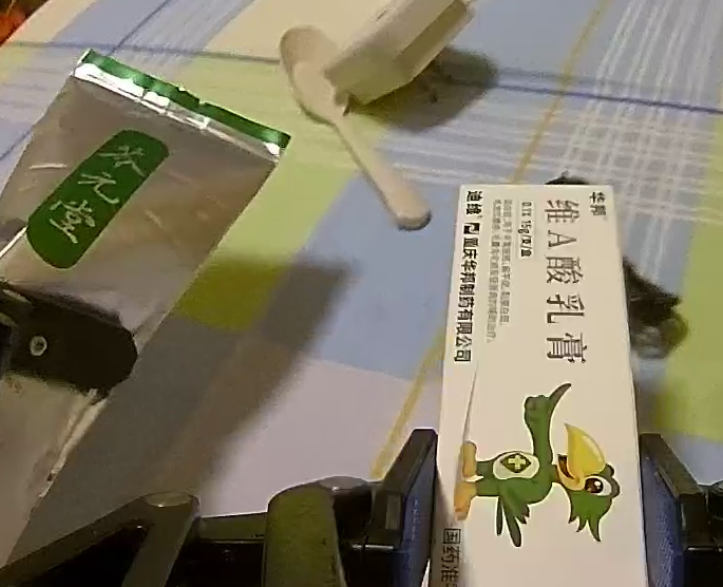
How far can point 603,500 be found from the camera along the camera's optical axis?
116 millimetres

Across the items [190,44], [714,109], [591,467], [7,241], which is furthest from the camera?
[190,44]

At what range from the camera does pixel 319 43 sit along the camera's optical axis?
1.298ft

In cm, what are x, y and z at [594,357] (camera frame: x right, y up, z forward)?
(4.1, -1.1, 13.5)

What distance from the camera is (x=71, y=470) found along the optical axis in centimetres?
25.9

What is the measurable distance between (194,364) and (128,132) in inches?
3.85

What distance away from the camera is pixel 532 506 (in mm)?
118

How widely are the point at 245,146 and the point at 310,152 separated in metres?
0.13

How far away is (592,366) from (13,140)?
15.52 inches

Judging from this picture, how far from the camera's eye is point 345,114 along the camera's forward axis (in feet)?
1.22

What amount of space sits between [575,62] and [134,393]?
0.25 metres

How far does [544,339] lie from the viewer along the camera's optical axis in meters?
0.14

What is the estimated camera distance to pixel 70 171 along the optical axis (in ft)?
0.67

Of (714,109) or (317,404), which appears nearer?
(317,404)

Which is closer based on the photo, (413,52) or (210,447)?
(210,447)

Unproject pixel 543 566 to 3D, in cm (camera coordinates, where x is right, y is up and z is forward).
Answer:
(2.6, -4.1, 11.1)

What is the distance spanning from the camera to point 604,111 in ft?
1.09

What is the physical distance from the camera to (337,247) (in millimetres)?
307

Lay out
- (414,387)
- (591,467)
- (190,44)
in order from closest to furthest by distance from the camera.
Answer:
(591,467) → (414,387) → (190,44)

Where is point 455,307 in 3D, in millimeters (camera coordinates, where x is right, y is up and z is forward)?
(18, -3, 150)

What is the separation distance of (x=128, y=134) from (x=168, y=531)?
0.15 metres

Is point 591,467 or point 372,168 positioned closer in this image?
point 591,467

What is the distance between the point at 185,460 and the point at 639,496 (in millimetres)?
173
